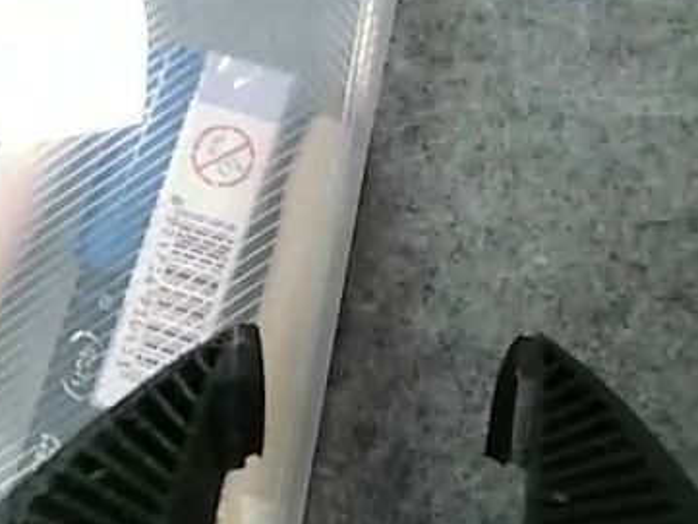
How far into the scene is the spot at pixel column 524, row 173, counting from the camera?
Approximately 5.5 in.

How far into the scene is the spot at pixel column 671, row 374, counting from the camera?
Approximately 5.4 in.

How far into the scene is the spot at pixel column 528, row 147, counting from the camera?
Approximately 5.5 in.

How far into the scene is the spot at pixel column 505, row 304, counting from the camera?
Approximately 5.5 in.

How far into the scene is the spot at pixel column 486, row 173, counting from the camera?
Approximately 5.6 in.

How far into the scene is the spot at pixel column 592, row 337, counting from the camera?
Approximately 5.5 in.

